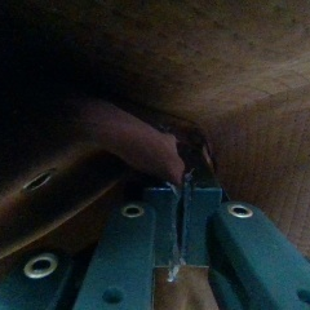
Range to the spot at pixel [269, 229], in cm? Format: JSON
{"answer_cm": 7.1}
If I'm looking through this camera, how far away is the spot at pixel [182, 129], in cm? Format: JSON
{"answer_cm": 13.1}
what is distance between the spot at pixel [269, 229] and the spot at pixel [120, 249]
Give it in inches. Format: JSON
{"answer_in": 1.5}
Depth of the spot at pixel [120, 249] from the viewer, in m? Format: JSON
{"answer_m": 0.062}
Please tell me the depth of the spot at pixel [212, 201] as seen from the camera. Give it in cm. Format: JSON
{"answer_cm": 8.6}
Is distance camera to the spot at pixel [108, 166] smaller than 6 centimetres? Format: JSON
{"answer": false}
